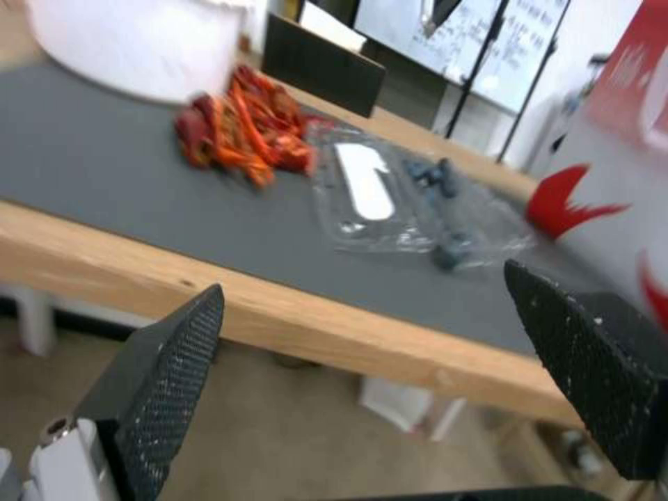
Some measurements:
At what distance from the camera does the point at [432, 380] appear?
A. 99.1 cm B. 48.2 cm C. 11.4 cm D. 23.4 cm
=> D
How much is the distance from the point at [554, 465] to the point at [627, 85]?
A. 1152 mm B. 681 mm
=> A
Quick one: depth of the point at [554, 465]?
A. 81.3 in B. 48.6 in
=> B
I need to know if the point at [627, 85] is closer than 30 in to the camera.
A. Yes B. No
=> A
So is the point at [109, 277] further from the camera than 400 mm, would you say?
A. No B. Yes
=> A
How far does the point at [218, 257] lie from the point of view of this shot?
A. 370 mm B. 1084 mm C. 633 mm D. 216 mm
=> D
